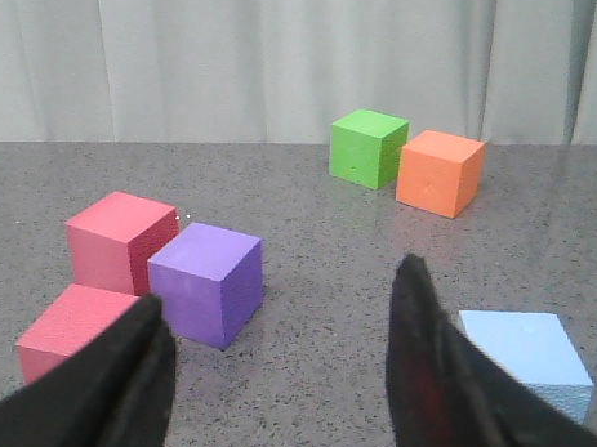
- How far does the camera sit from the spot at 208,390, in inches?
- Around 16.6 in.
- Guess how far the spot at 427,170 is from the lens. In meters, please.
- Around 0.606 m.
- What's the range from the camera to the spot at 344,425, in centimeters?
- Around 39.7 cm.
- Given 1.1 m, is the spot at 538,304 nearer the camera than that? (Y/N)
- Y.
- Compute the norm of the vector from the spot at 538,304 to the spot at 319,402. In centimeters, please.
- Around 20.2 cm.
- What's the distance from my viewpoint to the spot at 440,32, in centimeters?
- Around 70.7 cm.
